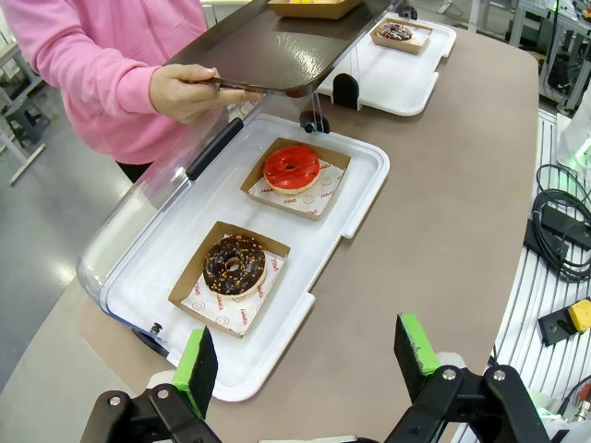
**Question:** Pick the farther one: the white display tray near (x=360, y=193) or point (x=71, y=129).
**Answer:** point (x=71, y=129)

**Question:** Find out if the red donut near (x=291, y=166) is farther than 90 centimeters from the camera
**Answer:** No.

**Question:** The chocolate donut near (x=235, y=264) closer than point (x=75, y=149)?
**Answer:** Yes.

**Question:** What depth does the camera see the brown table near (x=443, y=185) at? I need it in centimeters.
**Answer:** 52.2

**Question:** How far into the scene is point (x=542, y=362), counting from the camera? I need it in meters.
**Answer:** 0.465

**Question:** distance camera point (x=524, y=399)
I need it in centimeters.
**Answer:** 7.2

